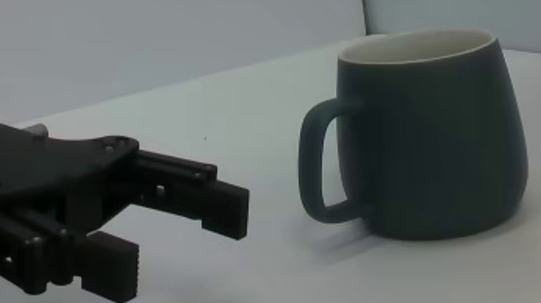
1. would the cup at (430,128) be more than 7 centimeters across
(Y/N)
Y.
2. Tell me the distance from the camera to the cup at (430,128). [centimetres]
In camera coordinates, the cup at (430,128) has a depth of 45.4 centimeters.
